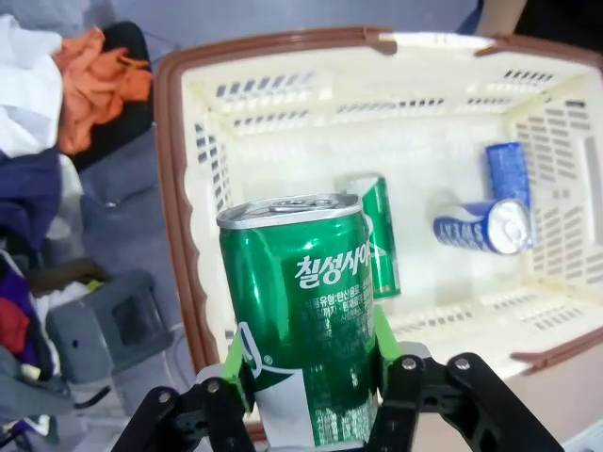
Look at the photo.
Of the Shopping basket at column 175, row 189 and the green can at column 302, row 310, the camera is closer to the green can.
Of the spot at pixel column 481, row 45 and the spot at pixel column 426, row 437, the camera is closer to the spot at pixel column 481, row 45.
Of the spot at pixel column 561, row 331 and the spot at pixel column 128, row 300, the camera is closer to the spot at pixel column 561, row 331.
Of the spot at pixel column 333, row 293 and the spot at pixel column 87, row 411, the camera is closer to the spot at pixel column 333, row 293.
